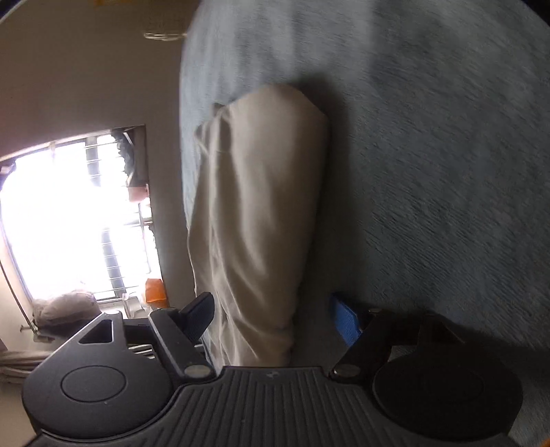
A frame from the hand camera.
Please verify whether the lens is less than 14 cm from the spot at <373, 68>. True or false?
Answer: true
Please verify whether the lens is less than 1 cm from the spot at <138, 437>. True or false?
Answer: false
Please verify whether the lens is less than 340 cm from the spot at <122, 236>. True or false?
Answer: true
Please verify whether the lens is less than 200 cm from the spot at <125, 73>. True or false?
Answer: true
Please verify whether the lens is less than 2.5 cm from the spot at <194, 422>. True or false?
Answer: false
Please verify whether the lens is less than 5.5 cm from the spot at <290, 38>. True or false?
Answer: false
